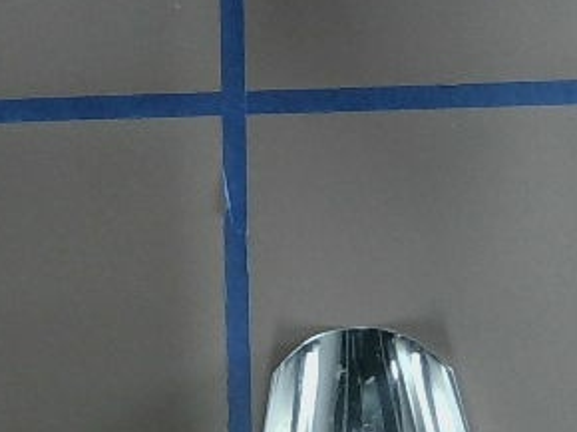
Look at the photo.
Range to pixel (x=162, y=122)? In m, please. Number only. 0.380
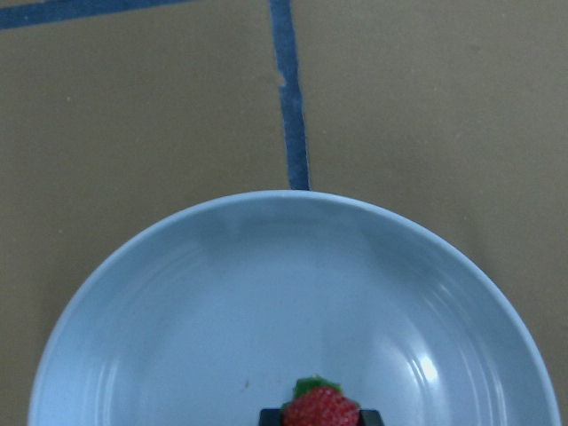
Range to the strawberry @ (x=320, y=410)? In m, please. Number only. 0.135
